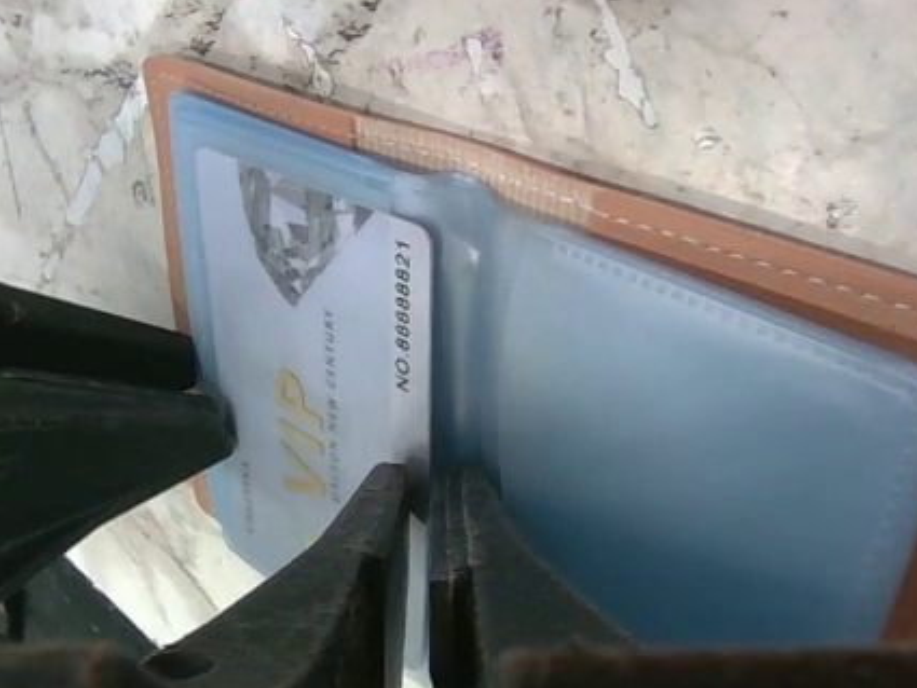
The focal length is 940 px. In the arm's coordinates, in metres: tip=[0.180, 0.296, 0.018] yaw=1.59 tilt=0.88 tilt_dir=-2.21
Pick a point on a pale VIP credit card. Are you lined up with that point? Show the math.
Pale VIP credit card: pixel (313, 259)
Spot straight below the gripper: (464, 465)
Gap right in the picture ≈ -0.024 m
Gap up in the picture ≈ 0.031 m
Picture right, in the arm's axes = (cos(yaw), sin(yaw)) = (cos(1.59), sin(1.59)) = (-0.019, 1.000)
Picture up, in the arm's axes = (-sin(yaw), cos(yaw)) = (-1.000, -0.019)
Move = gap right * picture right + gap up * picture up = -0.024 * (-0.019, 1.000) + 0.031 * (-1.000, -0.019) = (-0.031, -0.025) m
Goal = tip + move = (0.180, 0.296) + (-0.031, -0.025) = (0.149, 0.271) m
Length of the move = sqrt((-0.031)^2 + (-0.025)^2) = 0.040 m
Lined up (within 0.02 m)? 0.040 >= 0.02, so no
